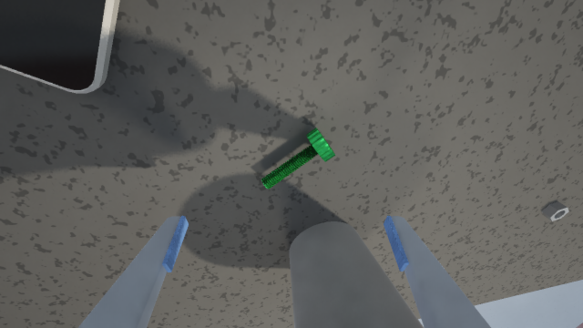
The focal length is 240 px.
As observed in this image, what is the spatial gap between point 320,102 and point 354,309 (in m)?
0.112

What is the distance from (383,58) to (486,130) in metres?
0.101

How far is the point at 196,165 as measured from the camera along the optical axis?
14.1 cm

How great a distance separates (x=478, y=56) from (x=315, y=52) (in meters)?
0.095

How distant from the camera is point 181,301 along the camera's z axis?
0.691ft

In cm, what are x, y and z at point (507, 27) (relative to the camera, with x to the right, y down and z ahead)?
(11.6, -7.3, 13.0)

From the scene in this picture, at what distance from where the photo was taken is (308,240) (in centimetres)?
17.9

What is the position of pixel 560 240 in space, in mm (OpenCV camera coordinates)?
(311, 88, 280)

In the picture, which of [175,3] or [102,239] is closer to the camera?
[175,3]

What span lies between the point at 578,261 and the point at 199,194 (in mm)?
487

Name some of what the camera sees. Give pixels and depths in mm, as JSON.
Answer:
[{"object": "bolt", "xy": [301, 158], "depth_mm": 136}, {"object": "nut", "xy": [555, 210], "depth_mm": 228}, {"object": "cup", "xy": [342, 282], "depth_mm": 142}]

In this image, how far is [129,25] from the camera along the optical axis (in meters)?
0.100

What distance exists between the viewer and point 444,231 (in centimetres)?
22.7

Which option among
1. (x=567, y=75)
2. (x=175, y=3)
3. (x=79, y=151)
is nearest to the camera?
(x=175, y=3)

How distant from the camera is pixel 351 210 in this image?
0.186 metres

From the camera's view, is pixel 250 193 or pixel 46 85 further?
pixel 250 193

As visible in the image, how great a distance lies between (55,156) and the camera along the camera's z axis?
12.3 cm

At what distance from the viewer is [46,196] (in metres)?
0.135
